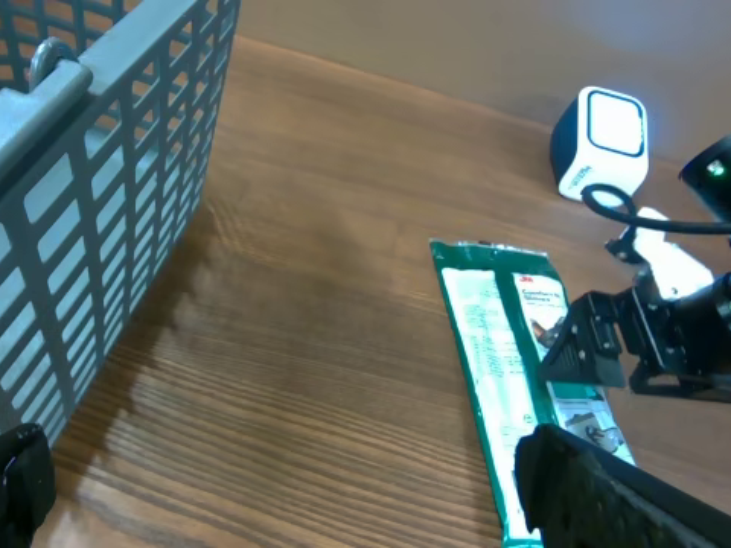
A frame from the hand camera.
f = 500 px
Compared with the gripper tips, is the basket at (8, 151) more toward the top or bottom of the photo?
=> Top.
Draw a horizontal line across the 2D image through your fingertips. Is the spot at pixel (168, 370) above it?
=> Yes.
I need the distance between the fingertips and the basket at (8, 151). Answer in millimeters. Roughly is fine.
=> 106 mm.
